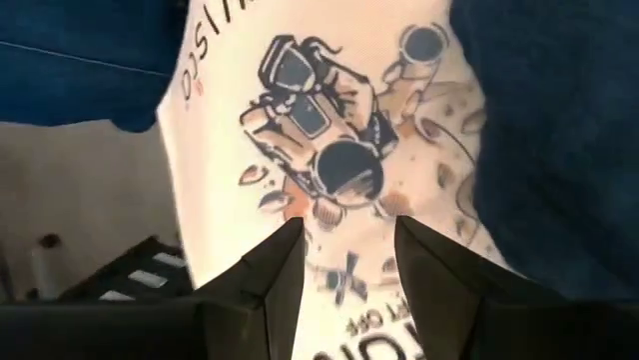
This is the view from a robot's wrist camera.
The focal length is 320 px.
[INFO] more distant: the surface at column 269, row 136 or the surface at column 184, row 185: The surface at column 184, row 185.
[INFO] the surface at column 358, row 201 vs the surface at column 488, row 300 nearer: The surface at column 488, row 300.
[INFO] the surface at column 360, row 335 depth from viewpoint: 8.2 inches.
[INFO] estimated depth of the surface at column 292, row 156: 7.1 inches.
